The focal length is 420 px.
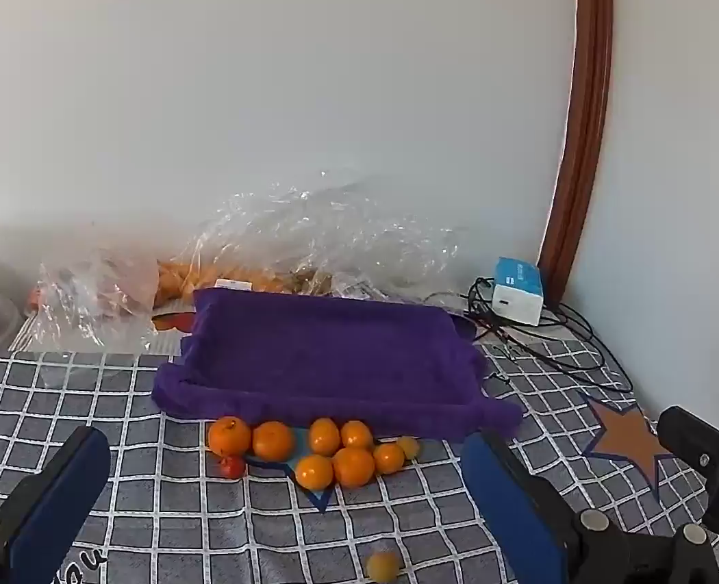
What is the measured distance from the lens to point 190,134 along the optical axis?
1.883 ft

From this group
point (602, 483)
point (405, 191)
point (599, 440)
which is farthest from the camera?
point (405, 191)

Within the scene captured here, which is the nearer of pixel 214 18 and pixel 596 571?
pixel 596 571

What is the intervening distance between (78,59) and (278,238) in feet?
1.439

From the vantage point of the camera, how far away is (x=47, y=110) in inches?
18.93

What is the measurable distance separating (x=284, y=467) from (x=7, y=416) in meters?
0.317

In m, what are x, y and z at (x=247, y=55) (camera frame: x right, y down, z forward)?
(-0.152, -0.357, 0.543)

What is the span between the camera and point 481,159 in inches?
28.35

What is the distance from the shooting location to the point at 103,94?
0.502m

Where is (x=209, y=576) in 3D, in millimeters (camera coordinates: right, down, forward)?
(-106, 220, 255)

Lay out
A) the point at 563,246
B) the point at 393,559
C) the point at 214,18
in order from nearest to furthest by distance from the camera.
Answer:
the point at 393,559
the point at 214,18
the point at 563,246

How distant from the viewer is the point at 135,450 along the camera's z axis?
346mm

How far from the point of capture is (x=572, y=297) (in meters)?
0.808

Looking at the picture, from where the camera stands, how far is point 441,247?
0.651 m

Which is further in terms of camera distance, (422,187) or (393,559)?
(422,187)

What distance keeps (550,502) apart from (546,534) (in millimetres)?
10

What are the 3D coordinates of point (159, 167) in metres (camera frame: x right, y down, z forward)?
(-0.305, -0.199, 0.583)

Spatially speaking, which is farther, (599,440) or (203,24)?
(203,24)

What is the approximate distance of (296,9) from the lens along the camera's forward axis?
0.526m

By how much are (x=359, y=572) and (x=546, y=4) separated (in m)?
0.903

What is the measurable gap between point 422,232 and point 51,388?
560 millimetres

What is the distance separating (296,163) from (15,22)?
539mm

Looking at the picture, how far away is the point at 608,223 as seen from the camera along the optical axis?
0.700m
